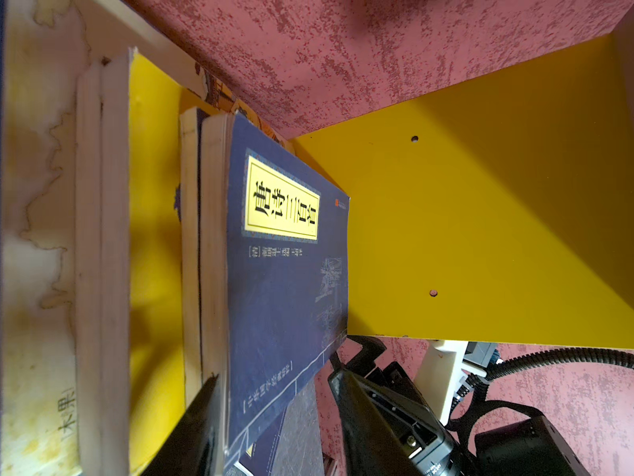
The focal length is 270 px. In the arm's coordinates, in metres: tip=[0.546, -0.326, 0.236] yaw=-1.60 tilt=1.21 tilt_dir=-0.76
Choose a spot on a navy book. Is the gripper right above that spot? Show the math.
Navy book: pixel (274, 280)
Going straight down, the gripper lands at: (233, 386)
Error right in the image ≈ 0.028 m
Error up in the image ≈ 0.042 m
Image right, in the arm's axes = (cos(yaw), sin(yaw)) = (cos(-1.60), sin(-1.60)) = (-0.029, -1.000)
Image up, in the arm's axes = (-sin(yaw), cos(yaw)) = (1.000, -0.029)
Move = error right × image right + error up × image up = 0.028 × (-0.029, -1.000) + 0.042 × (1.000, -0.029) = (0.041, -0.029) m
New position = tip + move = (0.546, -0.326) + (0.041, -0.029) = (0.587, -0.355) m
Length of the move = √(0.041² + (-0.029)²) = 0.050 m
Lined up (within 0.02 m)? 0.050 ≥ 0.02, so no
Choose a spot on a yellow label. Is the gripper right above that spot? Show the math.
Yellow label: pixel (281, 204)
Going straight down, the gripper lands at: (233, 386)
Error right in the image ≈ 0.027 m
Error up in the image ≈ 0.080 m
Image right, in the arm's axes = (cos(yaw), sin(yaw)) = (cos(-1.60), sin(-1.60)) = (-0.029, -1.000)
Image up, in the arm's axes = (-sin(yaw), cos(yaw)) = (1.000, -0.029)
Move = error right × image right + error up × image up = 0.027 × (-0.029, -1.000) + 0.080 × (1.000, -0.029) = (0.079, -0.029) m
New position = tip + move = (0.546, -0.326) + (0.079, -0.029) = (0.625, -0.355) m
Length of the move = √(0.079² + (-0.029)²) = 0.084 m
Lined up (within 0.02 m)? 0.084 ≥ 0.02, so no
